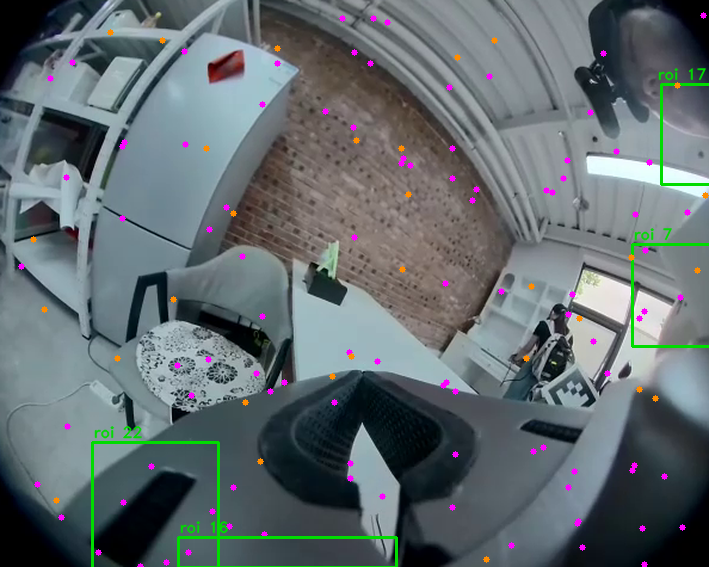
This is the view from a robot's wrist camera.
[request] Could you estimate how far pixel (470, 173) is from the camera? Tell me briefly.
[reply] From the viewpoint of this photo, pixel (470, 173) is 5.4 feet away.
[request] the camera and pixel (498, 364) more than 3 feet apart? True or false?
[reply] True.
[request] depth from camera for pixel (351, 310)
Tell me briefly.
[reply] The z-distance from the camera to pixel (351, 310) is 2.4 feet.
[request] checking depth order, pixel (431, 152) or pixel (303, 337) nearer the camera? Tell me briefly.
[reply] Of pixel (431, 152) and pixel (303, 337), the shallower in depth is pixel (303, 337).
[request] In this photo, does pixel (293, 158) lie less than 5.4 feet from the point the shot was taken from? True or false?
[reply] True.
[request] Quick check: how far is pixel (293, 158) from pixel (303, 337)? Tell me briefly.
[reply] Straight-line distance, pixel (293, 158) to pixel (303, 337): 4.1 feet.
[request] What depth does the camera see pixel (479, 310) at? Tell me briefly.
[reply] The estimated depth of pixel (479, 310) from the camera is 8.4 feet.
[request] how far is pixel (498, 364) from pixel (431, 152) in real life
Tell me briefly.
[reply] Pixel (431, 152) and pixel (498, 364) sit about 7.8 feet from each other.
